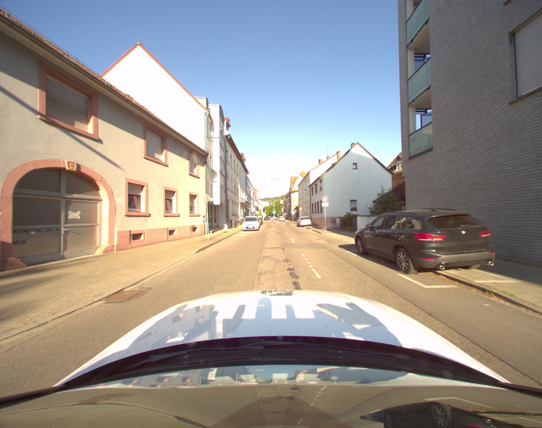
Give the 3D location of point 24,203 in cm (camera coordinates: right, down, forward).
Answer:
(-772, -28, 627)

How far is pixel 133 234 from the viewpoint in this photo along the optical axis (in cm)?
1000

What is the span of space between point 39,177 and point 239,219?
89.6 feet

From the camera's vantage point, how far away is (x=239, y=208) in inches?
1350

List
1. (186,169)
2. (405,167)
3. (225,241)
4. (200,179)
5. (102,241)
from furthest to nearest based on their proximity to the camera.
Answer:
(200,179)
(186,169)
(225,241)
(405,167)
(102,241)

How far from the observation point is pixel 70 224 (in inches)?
295

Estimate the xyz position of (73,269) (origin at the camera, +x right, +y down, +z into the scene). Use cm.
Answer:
(-560, 157, 565)

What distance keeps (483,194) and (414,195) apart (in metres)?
3.16

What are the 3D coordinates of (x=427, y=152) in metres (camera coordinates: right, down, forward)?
(6.71, -2.60, 8.89)

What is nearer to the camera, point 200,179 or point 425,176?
point 425,176

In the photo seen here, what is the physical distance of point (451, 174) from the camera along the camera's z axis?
773 cm

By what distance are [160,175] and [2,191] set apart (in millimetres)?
6403

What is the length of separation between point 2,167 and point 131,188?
4415 millimetres

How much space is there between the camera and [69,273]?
17.6ft

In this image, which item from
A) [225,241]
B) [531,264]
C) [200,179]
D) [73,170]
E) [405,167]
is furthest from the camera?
[200,179]

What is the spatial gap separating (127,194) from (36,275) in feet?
17.0

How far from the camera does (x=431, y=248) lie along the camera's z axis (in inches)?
182

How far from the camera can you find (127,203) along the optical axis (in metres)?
9.55

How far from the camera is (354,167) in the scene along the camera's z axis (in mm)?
28079

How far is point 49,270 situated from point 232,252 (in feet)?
17.1

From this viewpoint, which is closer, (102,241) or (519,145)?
(519,145)

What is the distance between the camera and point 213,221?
20460 millimetres

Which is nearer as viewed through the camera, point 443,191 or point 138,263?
point 138,263
